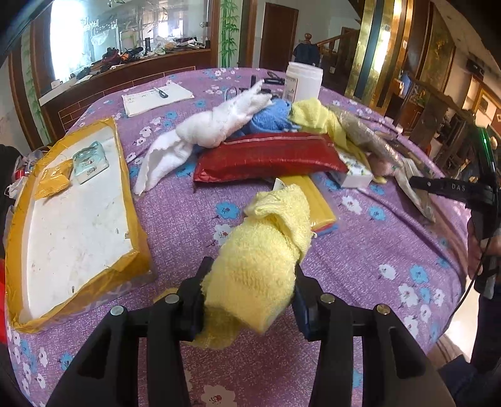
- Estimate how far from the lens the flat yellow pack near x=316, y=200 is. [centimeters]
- In this image, the depth of the flat yellow pack near x=316, y=200 is roughly 17.0 cm.
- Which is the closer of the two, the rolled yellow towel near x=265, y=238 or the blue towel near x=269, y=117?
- In this photo, of the rolled yellow towel near x=265, y=238 and the blue towel near x=269, y=117, the one closer to the camera is the rolled yellow towel.
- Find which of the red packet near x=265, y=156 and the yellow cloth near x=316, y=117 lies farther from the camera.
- As for the red packet near x=265, y=156 and the yellow cloth near x=316, y=117, the farther away is the yellow cloth.
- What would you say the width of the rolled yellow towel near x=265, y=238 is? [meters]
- Side to side, the width of the rolled yellow towel near x=265, y=238 is about 0.042 m.
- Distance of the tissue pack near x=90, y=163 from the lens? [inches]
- From the lens, the tissue pack near x=90, y=163 is about 7.6 in away.
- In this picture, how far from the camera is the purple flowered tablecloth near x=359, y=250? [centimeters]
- The purple flowered tablecloth near x=359, y=250 has a depth from the camera of 16.5 cm.
